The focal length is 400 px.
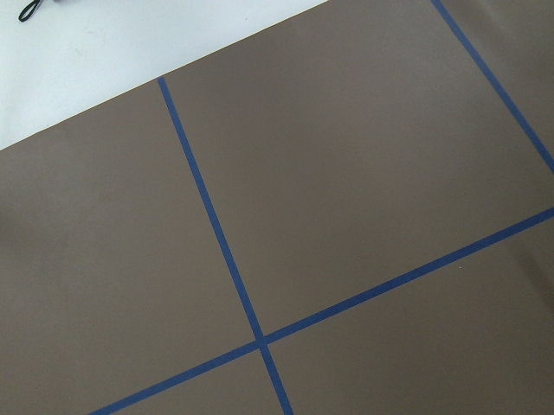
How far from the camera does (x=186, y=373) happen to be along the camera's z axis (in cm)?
47.1

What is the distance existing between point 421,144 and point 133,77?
512 millimetres

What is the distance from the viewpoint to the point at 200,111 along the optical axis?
564 mm

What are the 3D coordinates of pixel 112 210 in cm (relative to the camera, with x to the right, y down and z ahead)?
(-22.1, 0.1, 54.0)

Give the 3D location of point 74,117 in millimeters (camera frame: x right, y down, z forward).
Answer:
(-298, -136, 589)

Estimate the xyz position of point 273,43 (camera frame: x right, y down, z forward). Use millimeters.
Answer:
(-5, -239, 578)

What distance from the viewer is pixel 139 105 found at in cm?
58.0

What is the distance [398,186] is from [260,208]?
0.572 feet

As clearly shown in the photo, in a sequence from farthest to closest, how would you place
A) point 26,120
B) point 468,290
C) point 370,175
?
point 26,120 > point 370,175 > point 468,290

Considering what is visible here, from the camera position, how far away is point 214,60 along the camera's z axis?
1.915 ft

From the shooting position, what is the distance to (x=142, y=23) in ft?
2.46

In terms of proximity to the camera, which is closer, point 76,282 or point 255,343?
point 255,343

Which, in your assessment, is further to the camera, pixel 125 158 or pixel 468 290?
pixel 125 158

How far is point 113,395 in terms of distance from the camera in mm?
475

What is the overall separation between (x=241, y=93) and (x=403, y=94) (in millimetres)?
220

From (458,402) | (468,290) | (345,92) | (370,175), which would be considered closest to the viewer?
(458,402)

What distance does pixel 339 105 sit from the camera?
0.54 m

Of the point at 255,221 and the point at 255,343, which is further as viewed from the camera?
the point at 255,221

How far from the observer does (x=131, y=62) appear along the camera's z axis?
730 millimetres

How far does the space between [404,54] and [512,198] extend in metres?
0.23

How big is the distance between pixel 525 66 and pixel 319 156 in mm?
289

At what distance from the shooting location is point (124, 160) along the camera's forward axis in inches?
21.99

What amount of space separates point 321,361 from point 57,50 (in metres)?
0.73
